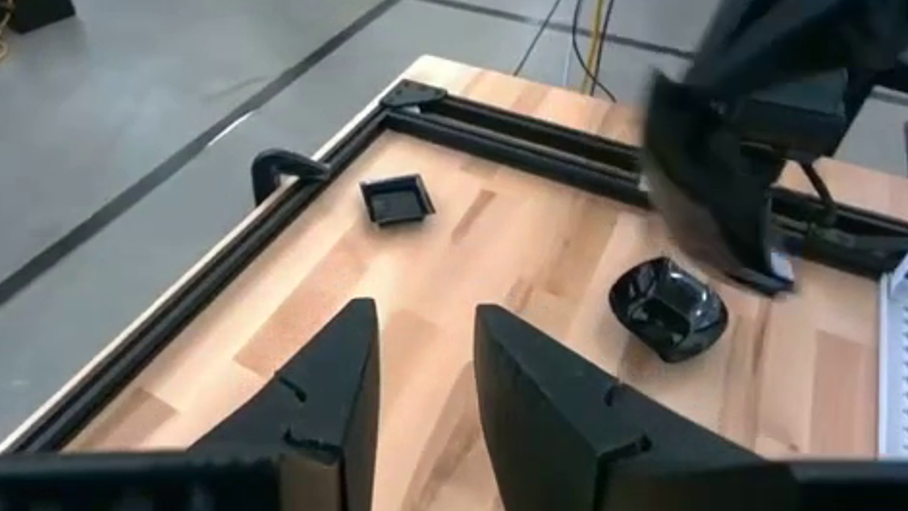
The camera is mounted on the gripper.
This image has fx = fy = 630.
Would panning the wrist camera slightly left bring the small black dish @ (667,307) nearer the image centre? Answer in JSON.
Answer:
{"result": "no"}
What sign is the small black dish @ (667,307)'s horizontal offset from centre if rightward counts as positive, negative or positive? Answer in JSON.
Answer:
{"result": "positive"}
